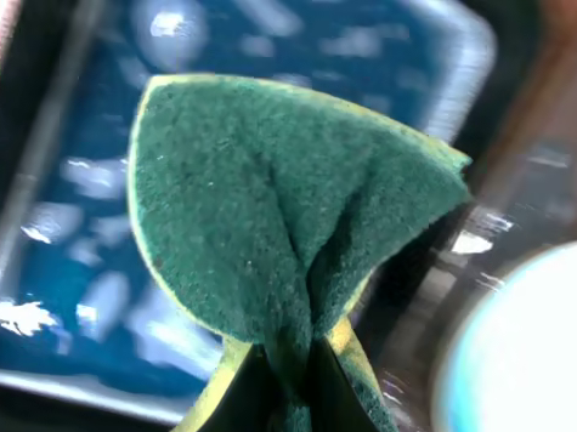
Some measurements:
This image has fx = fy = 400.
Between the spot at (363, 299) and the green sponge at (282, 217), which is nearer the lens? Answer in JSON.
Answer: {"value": "green sponge at (282, 217)"}
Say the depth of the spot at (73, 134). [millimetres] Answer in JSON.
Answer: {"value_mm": 173}
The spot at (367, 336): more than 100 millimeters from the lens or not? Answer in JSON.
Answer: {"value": true}
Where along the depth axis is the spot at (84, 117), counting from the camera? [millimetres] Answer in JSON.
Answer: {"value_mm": 172}
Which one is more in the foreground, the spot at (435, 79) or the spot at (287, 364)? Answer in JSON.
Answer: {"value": "spot at (287, 364)"}
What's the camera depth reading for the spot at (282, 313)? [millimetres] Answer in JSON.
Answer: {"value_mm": 78}
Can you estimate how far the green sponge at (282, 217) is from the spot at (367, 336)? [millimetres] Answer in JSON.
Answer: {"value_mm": 168}
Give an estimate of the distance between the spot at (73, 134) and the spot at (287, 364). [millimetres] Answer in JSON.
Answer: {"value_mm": 149}
